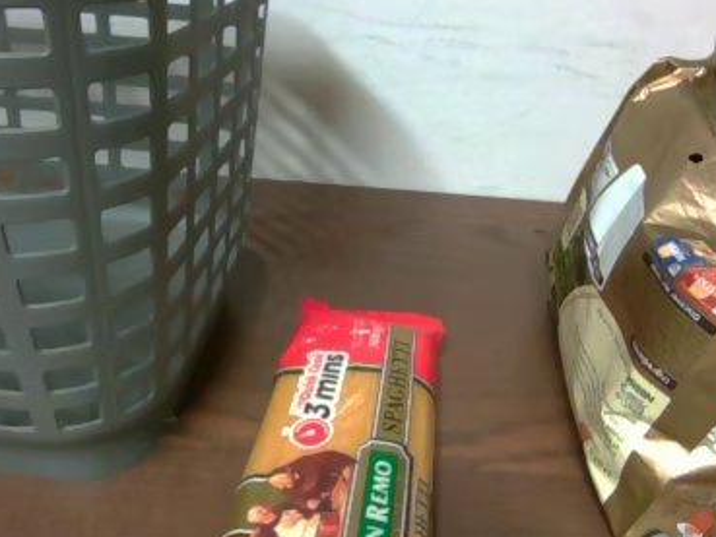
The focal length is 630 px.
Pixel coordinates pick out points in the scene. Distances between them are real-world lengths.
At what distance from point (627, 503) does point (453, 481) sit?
8.1 cm

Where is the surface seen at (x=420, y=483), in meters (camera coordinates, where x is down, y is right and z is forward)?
(0.097, 0.028, 0.282)

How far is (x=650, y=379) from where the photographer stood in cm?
26.8

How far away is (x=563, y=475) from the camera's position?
1.053 feet

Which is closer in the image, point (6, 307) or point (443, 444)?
point (6, 307)

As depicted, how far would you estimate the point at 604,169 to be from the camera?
339 mm

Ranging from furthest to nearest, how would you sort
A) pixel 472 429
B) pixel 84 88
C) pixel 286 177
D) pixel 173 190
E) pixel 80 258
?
pixel 286 177 → pixel 472 429 → pixel 173 190 → pixel 80 258 → pixel 84 88

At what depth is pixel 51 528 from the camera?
27.9cm

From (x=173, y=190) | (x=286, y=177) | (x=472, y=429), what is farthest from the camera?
(x=286, y=177)

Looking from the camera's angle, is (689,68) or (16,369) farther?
(689,68)

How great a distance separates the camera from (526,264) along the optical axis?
20.06 inches

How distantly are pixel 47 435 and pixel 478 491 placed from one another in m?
0.20

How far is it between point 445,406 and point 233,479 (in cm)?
12.6

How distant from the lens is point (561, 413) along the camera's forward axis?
14.23 inches

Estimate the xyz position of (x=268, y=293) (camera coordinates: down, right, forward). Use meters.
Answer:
(0.018, -0.064, 0.454)

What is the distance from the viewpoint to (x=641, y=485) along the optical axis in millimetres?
273

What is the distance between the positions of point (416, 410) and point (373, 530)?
78 millimetres

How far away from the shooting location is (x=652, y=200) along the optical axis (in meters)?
0.28

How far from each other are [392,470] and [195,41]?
200 millimetres

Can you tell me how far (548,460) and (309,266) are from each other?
23.5 centimetres

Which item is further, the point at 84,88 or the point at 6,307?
the point at 6,307

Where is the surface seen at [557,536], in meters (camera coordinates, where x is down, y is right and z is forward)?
(0.124, 0.092, 0.289)

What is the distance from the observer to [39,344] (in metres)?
0.25
